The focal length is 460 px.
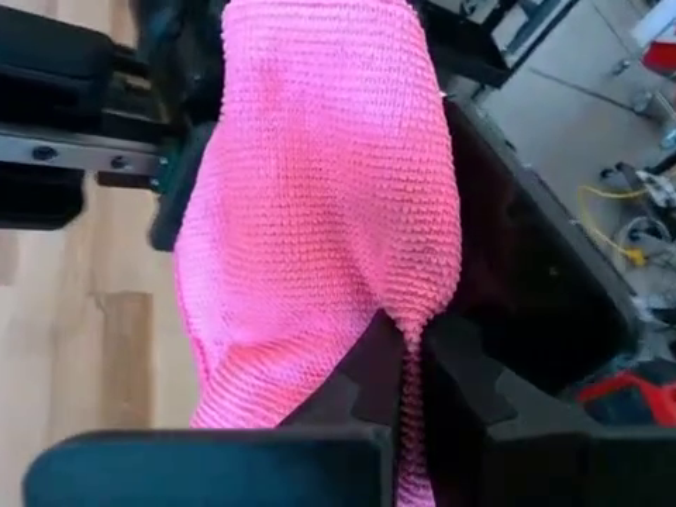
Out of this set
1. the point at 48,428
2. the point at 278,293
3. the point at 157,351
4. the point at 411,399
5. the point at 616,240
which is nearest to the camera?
the point at 411,399

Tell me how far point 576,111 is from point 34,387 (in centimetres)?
344.7

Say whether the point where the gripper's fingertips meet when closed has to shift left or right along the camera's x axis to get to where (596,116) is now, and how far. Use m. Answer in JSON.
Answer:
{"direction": "right", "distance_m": 1.821}

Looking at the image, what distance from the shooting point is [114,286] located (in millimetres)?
351

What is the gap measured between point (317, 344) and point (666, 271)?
107.87 inches

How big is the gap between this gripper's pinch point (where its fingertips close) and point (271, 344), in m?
0.033

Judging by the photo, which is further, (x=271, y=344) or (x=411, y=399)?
(x=271, y=344)

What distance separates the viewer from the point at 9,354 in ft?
0.983

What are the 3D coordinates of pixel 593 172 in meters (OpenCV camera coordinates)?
(1.537, -0.487, 2.655)

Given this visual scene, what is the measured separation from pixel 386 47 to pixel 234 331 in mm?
75

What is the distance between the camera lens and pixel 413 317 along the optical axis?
91mm

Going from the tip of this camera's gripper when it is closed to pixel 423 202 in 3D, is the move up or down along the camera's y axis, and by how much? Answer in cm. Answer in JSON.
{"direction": "up", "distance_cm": 2.9}

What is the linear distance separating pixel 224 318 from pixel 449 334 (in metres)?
0.058

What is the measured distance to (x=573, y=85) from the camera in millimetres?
3055

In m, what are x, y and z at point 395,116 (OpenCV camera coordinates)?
(0.012, -0.028, 0.095)

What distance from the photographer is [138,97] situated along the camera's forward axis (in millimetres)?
152

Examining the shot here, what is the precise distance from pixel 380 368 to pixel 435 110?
2.14 inches

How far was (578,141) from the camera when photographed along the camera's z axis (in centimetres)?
279.0

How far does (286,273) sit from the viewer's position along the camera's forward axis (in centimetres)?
10.9

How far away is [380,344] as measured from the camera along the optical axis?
84 millimetres

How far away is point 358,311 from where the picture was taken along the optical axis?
102mm

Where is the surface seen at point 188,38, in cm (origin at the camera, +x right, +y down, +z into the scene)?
(-4.8, -6.9, 14.9)

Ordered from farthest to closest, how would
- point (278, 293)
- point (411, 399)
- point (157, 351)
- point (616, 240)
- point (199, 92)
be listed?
1. point (616, 240)
2. point (157, 351)
3. point (199, 92)
4. point (278, 293)
5. point (411, 399)

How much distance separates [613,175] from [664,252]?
1.974 ft

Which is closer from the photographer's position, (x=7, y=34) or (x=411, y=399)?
(x=411, y=399)

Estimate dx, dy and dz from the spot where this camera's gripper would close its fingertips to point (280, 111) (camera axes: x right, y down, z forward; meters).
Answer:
(-0.031, -0.052, 0.001)
